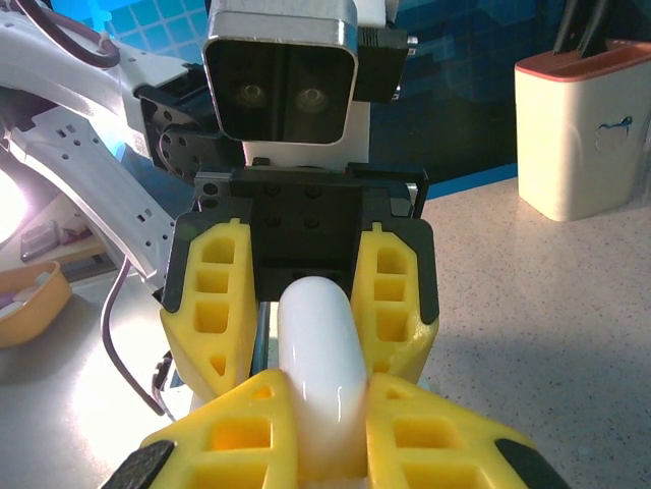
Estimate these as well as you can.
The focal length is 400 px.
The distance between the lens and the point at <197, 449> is 6.1 cm.
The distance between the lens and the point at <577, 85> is 45.1 cm.
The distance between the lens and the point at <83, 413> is 50.1 cm.
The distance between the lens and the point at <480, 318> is 46.5 cm.
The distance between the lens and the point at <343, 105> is 12.1 cm.
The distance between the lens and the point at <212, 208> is 15.4 cm.
